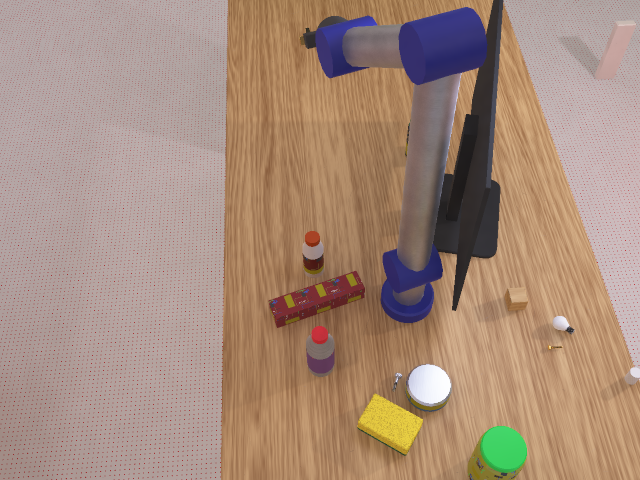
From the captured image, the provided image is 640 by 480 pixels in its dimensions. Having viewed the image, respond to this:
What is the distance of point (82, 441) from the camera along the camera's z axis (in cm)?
222.8

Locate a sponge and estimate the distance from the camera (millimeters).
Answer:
(390, 424), 1244 millimeters

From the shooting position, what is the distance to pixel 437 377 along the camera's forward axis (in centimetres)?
129.4

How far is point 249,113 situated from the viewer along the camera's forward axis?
1756mm

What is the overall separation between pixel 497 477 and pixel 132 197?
81.19 inches

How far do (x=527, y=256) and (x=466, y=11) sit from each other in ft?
2.381

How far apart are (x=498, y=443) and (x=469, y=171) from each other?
0.543 meters

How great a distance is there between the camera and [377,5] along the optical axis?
2002 millimetres

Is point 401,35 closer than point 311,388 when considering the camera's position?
Yes

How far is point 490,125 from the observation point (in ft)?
3.619

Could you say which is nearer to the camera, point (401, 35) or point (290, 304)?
point (401, 35)

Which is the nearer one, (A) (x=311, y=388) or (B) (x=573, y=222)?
(A) (x=311, y=388)

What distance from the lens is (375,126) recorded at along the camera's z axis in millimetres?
1721

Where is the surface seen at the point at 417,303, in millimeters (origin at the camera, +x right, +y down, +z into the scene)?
(195, 127, 1387)

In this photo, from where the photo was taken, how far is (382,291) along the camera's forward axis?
140.7 centimetres

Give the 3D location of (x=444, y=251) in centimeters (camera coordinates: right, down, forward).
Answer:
(26.8, 2.5, 149.3)

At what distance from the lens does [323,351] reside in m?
1.260

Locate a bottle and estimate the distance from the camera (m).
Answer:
(313, 255), 1.399 m

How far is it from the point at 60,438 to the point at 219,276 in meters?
0.766
